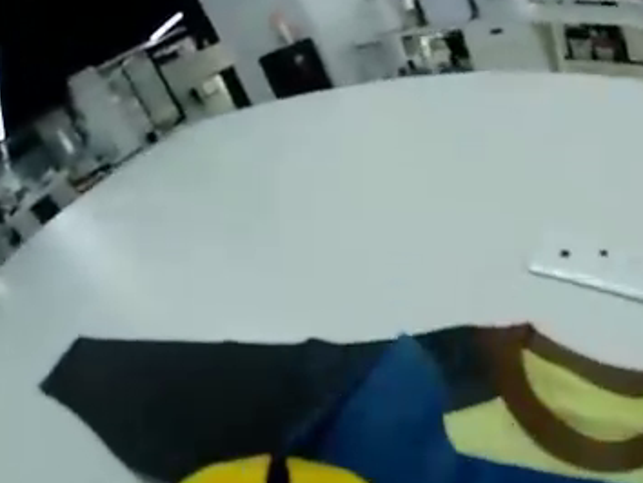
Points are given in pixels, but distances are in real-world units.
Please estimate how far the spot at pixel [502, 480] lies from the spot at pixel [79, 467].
About 30.9 centimetres.
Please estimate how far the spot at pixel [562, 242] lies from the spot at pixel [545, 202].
About 6.4 centimetres.
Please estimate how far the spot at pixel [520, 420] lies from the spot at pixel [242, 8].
About 304.5 centimetres.
